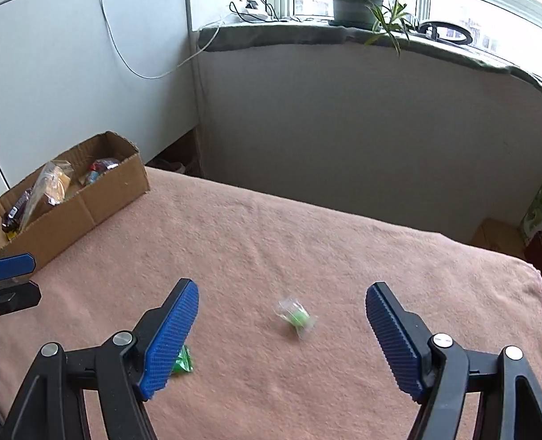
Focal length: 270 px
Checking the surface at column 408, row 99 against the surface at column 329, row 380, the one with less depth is the surface at column 329, row 380.
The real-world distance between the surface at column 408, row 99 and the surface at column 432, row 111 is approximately 6.8 cm.
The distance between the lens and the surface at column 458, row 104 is 50.1 cm.
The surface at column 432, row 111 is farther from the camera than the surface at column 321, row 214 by 22.2 cm.
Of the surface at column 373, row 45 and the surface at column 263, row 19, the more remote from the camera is the surface at column 263, row 19.
